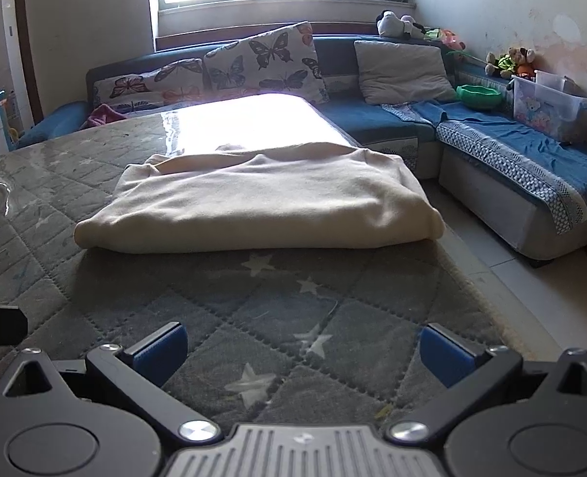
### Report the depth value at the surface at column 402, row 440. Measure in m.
About 0.05 m from the camera.

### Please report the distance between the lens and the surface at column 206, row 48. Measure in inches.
69 in, roughly.

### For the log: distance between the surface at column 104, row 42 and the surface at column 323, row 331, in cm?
Roughly 214 cm.

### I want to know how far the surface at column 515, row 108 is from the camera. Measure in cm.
153 cm.

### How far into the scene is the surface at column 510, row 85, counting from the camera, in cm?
Estimated at 155 cm.

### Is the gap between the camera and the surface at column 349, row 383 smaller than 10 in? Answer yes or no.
yes

